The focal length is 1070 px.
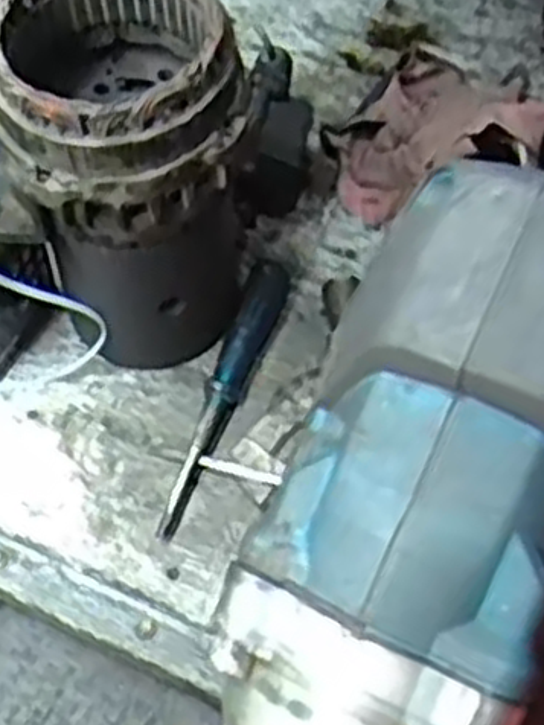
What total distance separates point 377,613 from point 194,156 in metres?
0.394

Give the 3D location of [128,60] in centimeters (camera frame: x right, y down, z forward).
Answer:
(-8.3, -17.3, 61.3)

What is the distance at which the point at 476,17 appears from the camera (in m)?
0.897

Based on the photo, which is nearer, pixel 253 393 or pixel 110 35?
pixel 110 35

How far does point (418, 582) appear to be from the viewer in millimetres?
172

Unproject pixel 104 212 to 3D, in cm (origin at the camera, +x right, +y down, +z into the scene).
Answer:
(-8.8, -7.8, 55.6)

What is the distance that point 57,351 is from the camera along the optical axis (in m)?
0.710

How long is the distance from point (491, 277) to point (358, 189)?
2.020 feet

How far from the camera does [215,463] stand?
66.0 cm

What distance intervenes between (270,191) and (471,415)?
57.5 centimetres

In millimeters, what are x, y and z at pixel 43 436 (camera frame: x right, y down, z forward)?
(-147, 47, 673)

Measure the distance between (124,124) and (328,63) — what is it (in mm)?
398

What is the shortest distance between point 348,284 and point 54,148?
0.255m

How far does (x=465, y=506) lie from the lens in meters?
0.172

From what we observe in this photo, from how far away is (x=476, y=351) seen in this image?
172 mm

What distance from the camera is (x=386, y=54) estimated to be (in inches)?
34.20

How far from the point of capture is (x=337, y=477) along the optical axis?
0.182 meters

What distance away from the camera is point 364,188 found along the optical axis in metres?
0.778

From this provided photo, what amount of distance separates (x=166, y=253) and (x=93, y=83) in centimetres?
10.9
